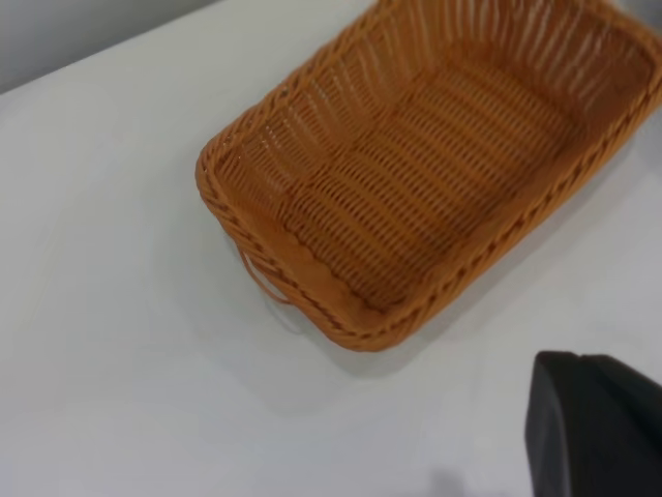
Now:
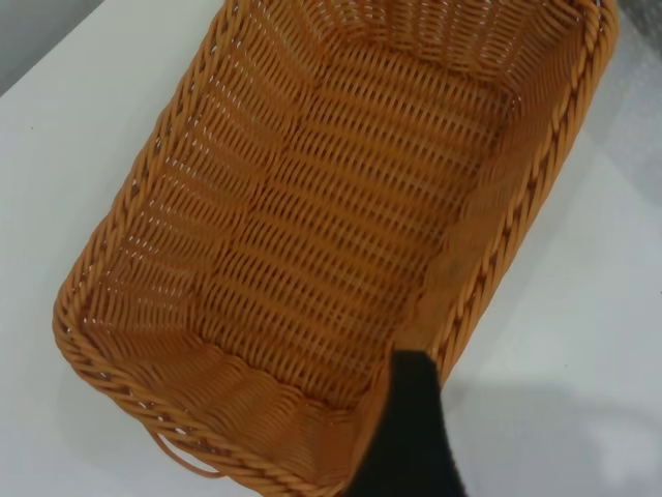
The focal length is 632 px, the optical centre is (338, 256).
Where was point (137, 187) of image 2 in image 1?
[285, 92]
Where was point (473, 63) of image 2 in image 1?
[560, 93]
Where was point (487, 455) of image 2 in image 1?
[475, 381]
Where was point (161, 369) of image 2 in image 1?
[258, 225]
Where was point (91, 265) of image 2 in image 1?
[236, 133]
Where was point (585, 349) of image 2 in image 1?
[578, 328]
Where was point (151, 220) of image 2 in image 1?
[285, 121]
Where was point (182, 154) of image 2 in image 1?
[324, 82]
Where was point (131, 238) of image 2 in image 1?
[267, 128]
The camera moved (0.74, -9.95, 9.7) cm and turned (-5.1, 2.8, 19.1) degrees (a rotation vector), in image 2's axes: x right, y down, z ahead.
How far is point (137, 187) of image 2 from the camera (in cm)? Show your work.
Match in image 1: (285, 92)
Lens distortion: small
With the camera's turn undone = (285, 92) rotated by (5.1, -2.8, -19.1) degrees = (190, 63)
Shift in y = 63 - 187 = -124 px
Pixels from centre = 63 - 256 = -193 px
Depth = (focal length * move down - pixels from centre * move ahead) / shift = (632 * (-9.95) - (-193) * 9.7) / (-124) = (-6288.4 - (-1872.1)) / (-124) = -4416.3 / (-124) = 35.6 cm
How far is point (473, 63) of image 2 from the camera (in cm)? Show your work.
Match in image 1: (560, 93)
Lens distortion: small
With the camera's turn undone = (560, 93) rotated by (5.1, -2.8, -19.1) degrees = (457, -25)
Shift in y = -25 - 63 = -88 px
Pixels from centre = -25 - 256 = -281 px
Depth = (focal length * move down - pixels from centre * move ahead) / shift = (632 * (-9.95) - (-281) * 9.7) / (-88) = (-6288.4 - (-2725.7)) / (-88) = -3562.7 / (-88) = 40.5 cm
